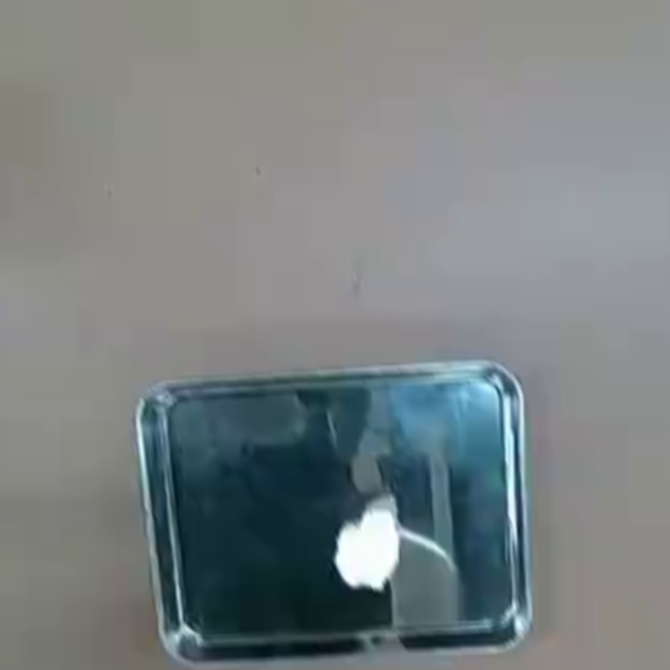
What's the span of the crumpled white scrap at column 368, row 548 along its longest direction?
63 mm.

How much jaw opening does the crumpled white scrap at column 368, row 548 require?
43 mm.

